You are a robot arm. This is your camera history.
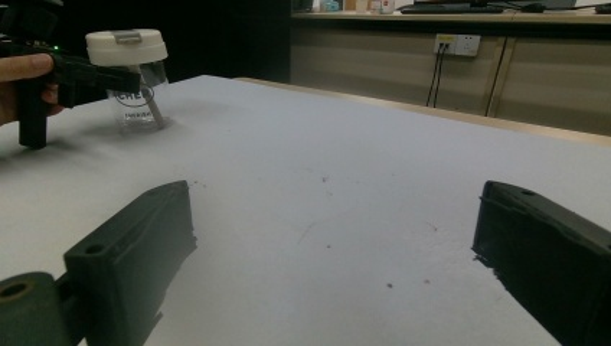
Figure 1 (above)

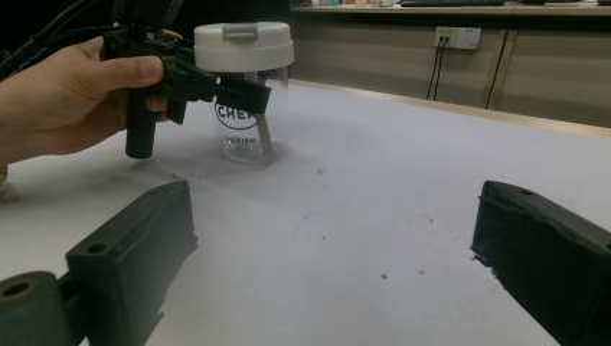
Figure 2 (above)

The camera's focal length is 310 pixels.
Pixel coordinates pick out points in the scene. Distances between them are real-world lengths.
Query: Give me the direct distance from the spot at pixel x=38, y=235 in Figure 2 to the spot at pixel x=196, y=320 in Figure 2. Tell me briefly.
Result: About 15.1cm, straight-line.
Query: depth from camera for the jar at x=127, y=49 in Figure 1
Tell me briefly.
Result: Looks like 34.0cm.
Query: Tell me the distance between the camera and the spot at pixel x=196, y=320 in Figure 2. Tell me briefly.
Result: 15.9cm.
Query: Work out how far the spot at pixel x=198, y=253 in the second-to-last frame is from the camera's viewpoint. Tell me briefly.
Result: Roughly 20.4cm from the viewpoint.
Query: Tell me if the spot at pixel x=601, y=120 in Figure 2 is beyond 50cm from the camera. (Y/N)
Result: Y
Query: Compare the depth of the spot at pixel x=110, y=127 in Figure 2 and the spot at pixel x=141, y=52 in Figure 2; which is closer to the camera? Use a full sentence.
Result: The spot at pixel x=141, y=52 in Figure 2 is closer to the camera.
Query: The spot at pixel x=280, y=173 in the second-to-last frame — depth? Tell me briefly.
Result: Roughly 29.3cm from the viewpoint.
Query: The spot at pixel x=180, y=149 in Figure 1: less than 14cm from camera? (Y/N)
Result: N
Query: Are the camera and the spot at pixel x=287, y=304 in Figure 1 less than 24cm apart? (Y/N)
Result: Y
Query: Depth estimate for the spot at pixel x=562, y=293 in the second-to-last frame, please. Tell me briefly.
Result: The depth is 6.6cm.
